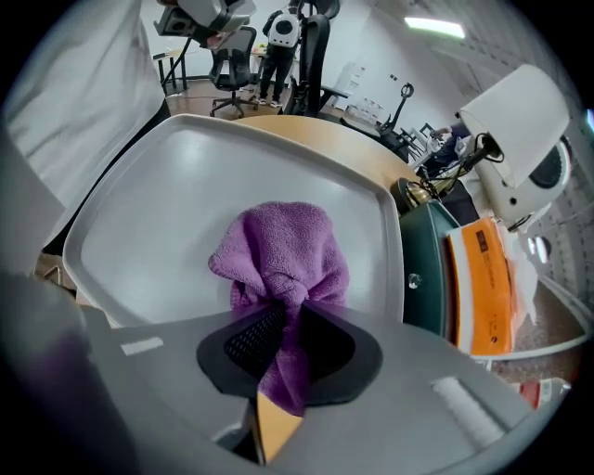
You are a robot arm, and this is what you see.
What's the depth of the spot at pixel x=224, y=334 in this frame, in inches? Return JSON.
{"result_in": 2.1}
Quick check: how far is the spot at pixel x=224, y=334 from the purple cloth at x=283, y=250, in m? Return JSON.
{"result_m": 0.067}
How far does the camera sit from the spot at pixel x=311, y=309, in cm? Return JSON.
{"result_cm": 8.7}
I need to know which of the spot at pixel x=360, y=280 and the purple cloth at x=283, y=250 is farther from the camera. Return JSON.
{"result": "spot at pixel x=360, y=280"}
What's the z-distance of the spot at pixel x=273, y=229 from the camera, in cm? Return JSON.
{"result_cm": 10.6}
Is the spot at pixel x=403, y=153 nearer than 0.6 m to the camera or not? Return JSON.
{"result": false}
